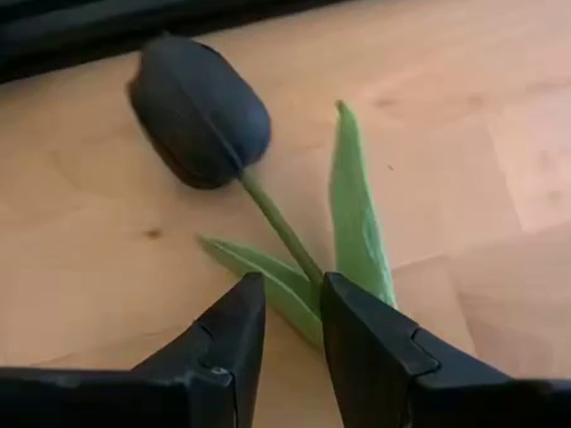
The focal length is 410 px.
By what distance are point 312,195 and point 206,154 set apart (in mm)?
42

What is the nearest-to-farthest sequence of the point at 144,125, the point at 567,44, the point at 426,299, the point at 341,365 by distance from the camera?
the point at 341,365
the point at 144,125
the point at 426,299
the point at 567,44

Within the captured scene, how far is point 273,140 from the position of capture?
0.143m

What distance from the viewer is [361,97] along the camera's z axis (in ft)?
0.499

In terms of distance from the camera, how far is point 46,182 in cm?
13.7

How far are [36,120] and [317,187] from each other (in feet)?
0.343

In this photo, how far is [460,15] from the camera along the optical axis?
6.46 inches

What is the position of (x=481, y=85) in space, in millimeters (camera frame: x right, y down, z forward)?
(73, -48, 160)

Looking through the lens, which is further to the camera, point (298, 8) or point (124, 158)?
point (298, 8)

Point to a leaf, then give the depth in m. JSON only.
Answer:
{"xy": [359, 216], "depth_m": 0.135}

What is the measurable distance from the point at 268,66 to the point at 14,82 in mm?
95

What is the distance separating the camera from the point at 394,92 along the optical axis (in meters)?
0.155

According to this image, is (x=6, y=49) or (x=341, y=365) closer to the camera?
(x=341, y=365)

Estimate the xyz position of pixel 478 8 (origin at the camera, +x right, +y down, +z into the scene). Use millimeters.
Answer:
(74, -79, 165)

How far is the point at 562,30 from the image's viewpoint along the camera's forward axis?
0.167m

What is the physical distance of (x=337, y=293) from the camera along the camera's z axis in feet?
0.286

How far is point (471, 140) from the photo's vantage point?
0.511 feet

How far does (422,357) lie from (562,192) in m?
0.125
